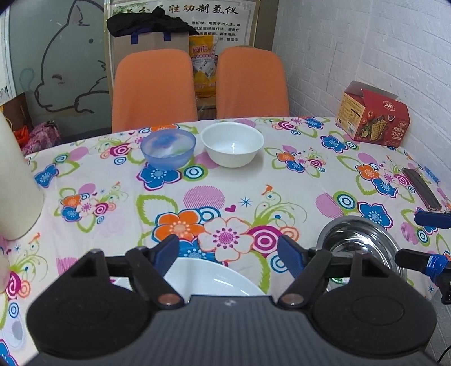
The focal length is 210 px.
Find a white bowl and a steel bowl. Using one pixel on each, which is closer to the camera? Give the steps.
White bowl: pixel (232, 144), depth ≈ 42.3 cm
Steel bowl: pixel (348, 235), depth ≈ 25.1 cm
Depths: 25.1 < 42.3
Closer: steel bowl
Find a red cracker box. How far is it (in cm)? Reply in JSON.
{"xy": [370, 115], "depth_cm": 46.9}
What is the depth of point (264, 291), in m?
0.221
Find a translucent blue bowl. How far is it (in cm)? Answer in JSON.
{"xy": [166, 149], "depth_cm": 38.9}
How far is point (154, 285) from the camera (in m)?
0.065
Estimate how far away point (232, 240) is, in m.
0.271
